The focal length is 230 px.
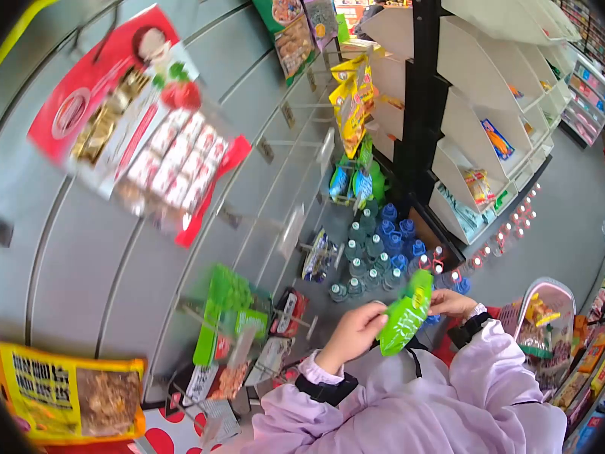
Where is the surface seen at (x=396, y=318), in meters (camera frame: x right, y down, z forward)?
(0.143, 0.141, 0.318)

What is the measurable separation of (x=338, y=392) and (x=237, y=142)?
0.404 meters

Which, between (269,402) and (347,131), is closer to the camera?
(269,402)

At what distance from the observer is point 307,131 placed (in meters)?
0.507

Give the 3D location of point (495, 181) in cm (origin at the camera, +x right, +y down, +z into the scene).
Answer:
(81.3, -18.7, 71.6)

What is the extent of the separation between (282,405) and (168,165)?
33.2cm

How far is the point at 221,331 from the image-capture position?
331mm

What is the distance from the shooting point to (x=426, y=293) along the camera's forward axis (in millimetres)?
356

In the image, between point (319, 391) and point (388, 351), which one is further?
point (388, 351)

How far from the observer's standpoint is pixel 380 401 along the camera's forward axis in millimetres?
274

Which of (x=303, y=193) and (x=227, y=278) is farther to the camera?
(x=303, y=193)

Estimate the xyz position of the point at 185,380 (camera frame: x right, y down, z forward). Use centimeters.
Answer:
(-19.7, 25.5, 28.9)

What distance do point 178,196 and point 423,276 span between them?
1.219 feet

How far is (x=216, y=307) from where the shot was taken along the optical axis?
0.325m

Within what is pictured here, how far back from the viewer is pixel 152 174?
0.185 metres

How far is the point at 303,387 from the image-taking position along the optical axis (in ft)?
0.907

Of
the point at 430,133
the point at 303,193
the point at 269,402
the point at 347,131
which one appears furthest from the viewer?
the point at 430,133

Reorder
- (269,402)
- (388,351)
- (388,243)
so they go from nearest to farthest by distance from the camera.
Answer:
1. (269,402)
2. (388,351)
3. (388,243)

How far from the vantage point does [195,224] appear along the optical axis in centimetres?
26.5

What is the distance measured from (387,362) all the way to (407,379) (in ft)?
0.234

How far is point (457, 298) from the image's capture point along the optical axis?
0.390 metres

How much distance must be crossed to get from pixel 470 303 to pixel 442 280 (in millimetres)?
772

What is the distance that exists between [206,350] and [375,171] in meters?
1.095
